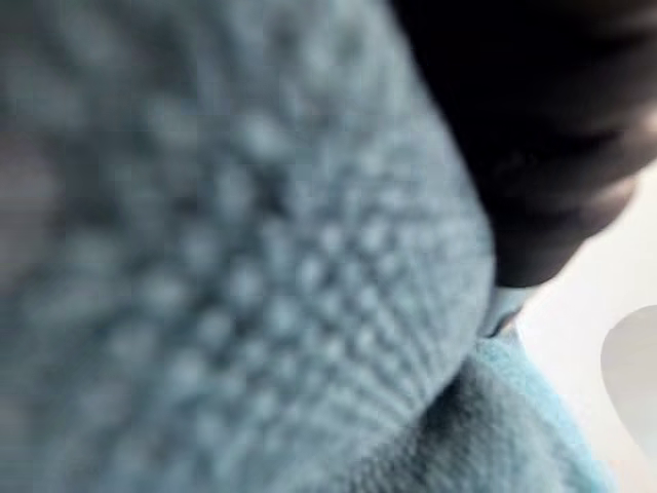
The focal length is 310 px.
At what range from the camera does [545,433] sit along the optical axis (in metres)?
0.070

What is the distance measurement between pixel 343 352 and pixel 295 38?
57 millimetres

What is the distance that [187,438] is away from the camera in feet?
0.165

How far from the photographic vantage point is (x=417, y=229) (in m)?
0.069

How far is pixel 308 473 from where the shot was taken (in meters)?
0.065

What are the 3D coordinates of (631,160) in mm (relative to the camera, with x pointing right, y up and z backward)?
(49, 16, -51)

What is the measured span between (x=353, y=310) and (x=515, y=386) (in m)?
0.045

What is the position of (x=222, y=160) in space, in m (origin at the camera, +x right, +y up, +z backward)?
(-0.013, 0.011, -0.035)

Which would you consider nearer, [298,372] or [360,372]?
[298,372]

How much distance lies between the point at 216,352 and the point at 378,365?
0.124 ft

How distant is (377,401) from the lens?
6.9 centimetres

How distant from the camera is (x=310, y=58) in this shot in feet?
0.180

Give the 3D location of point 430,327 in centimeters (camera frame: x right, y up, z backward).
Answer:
(1.7, -1.3, -5.6)

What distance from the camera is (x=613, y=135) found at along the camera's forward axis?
1.98 inches

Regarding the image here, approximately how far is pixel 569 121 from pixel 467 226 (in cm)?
2.4

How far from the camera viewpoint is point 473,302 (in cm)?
6.3

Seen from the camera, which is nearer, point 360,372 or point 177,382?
point 177,382

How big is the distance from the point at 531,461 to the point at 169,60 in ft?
0.290

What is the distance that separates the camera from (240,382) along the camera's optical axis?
0.038 m

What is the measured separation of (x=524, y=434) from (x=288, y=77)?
79mm

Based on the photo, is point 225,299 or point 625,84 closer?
point 225,299
